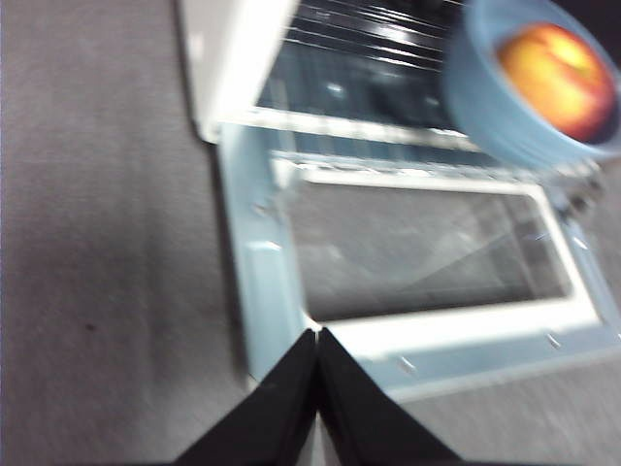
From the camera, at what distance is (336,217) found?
0.321m

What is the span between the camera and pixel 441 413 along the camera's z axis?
288mm

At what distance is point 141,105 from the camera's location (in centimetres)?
29.3

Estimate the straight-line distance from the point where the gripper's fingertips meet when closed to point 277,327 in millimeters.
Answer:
106

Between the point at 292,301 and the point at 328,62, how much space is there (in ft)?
0.710

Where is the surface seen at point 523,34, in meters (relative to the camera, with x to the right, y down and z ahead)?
(0.117, -0.114, 0.253)

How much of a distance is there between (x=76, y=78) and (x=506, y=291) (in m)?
0.351

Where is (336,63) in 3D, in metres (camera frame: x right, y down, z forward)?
(0.015, -0.140, 0.364)

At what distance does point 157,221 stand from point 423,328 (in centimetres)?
17.0

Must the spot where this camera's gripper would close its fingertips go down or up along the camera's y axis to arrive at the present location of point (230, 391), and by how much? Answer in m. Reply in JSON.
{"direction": "down", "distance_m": 0.056}

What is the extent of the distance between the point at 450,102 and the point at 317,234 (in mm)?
122

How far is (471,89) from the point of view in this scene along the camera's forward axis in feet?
0.849

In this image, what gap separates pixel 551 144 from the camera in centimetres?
24.8

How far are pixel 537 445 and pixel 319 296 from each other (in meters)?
0.187

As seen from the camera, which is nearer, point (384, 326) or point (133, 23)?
point (384, 326)

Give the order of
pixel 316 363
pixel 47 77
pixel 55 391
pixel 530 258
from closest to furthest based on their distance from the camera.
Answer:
pixel 316 363 → pixel 55 391 → pixel 47 77 → pixel 530 258

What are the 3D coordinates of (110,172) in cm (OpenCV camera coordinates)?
(-12.4, -3.7, 26.4)

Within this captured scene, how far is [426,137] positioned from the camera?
1.045 feet

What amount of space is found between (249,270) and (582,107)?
207 millimetres

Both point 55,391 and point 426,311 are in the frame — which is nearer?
point 55,391

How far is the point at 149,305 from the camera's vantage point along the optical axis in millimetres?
241

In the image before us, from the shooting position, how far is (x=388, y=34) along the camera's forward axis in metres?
0.390

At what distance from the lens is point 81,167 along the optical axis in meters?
0.258

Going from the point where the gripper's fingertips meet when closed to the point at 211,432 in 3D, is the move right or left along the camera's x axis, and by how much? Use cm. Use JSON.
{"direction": "left", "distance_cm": 1.9}

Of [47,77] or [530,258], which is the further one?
[530,258]

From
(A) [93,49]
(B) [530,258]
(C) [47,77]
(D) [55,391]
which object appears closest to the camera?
(D) [55,391]

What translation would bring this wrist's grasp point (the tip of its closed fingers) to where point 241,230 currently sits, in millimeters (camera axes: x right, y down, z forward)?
(-43, -31, 119)
